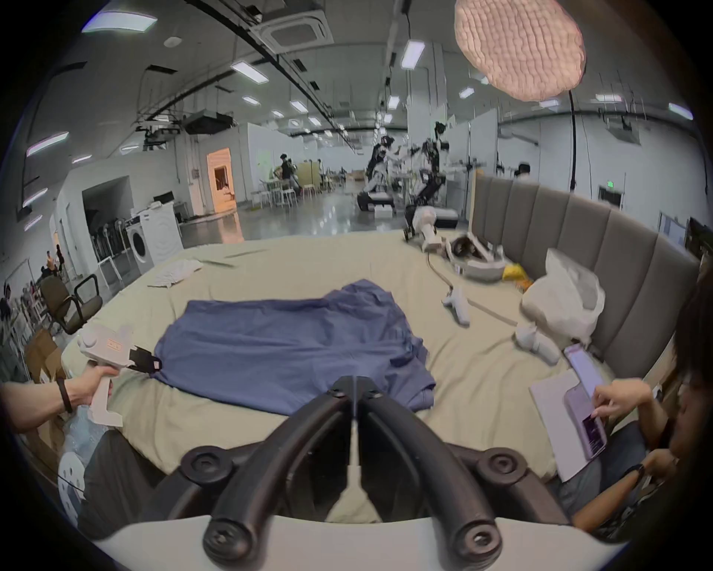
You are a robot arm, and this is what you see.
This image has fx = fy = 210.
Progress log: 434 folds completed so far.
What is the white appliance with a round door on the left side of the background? A washing machine
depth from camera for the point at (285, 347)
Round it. 42cm.
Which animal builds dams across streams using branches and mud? The beaver
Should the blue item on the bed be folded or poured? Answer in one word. Folded
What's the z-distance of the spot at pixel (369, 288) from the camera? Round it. 59cm.
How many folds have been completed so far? So far, 434 folds have been completed.
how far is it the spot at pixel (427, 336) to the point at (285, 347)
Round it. 30cm.
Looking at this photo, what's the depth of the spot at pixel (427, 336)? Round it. 43cm.
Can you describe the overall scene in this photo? A dark gripper points toward a bed with a pale cover in a large indoor space with bright ceiling lights. A dark blue piece of cloth is spread on the bed, with a hand holding a gripper device on the left and a person using a phone on the right. Robotic equipment and furniture stand in the background.
